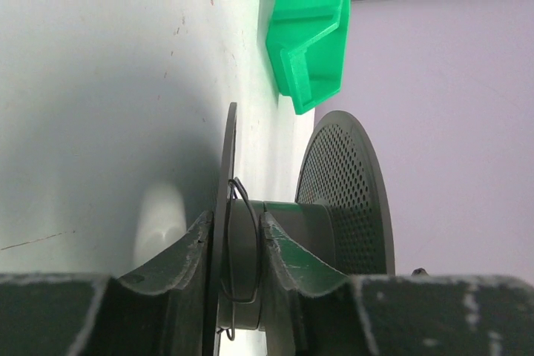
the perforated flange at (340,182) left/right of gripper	Right
